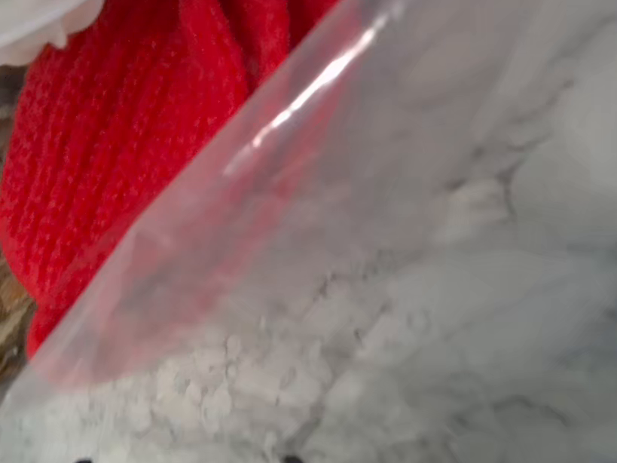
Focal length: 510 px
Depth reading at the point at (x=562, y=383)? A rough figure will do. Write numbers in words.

twelve centimetres

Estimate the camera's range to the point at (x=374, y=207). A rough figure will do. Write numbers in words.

fifteen centimetres

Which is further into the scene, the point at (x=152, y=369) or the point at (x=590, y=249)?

the point at (x=152, y=369)

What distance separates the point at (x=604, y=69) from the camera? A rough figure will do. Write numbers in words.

thirteen centimetres

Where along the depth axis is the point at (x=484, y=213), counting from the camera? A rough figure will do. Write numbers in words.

fourteen centimetres

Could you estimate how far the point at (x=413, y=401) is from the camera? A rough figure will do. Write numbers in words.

fourteen centimetres

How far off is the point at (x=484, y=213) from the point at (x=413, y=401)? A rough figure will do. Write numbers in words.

five centimetres

